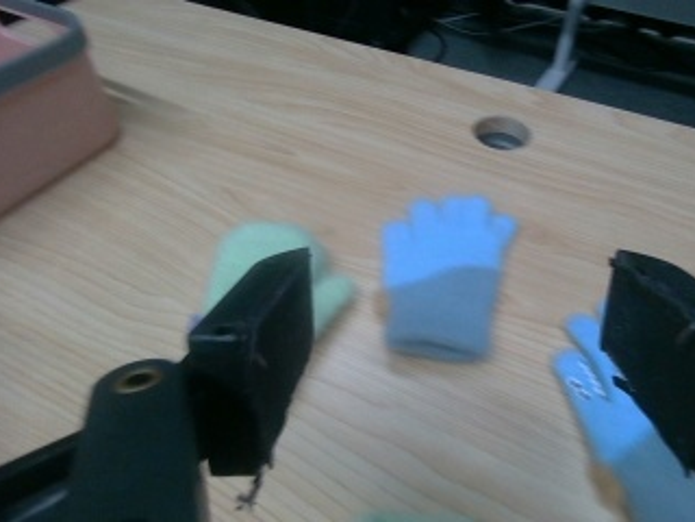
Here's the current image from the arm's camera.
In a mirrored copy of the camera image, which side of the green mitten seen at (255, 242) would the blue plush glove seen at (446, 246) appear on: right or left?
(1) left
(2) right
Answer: 1
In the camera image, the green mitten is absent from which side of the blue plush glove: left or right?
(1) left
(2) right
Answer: 2
